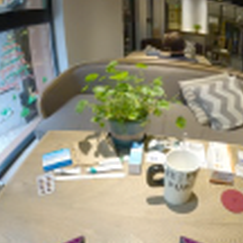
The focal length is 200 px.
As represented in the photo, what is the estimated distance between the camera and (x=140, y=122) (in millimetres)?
656

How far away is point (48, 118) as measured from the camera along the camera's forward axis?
139.2cm

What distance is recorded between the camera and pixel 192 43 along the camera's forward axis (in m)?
3.59

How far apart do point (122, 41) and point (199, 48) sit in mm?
1649

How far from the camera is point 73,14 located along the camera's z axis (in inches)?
71.55

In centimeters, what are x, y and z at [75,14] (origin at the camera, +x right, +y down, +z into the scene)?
(-50.3, -119.3, 185.7)

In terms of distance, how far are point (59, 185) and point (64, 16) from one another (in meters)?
1.71

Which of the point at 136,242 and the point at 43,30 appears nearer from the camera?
the point at 136,242

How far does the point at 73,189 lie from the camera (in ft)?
1.80

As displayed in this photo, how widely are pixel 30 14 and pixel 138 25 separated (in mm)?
3463

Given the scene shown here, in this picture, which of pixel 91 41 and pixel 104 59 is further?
pixel 91 41

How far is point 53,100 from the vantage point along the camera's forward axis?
147.9 cm

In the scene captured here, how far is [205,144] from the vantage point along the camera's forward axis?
72.1 cm

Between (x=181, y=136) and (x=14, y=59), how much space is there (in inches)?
53.41

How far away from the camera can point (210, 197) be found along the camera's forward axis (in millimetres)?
495

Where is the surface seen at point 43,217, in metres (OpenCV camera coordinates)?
(-0.218, 0.248, 0.460)

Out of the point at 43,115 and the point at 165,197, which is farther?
the point at 43,115
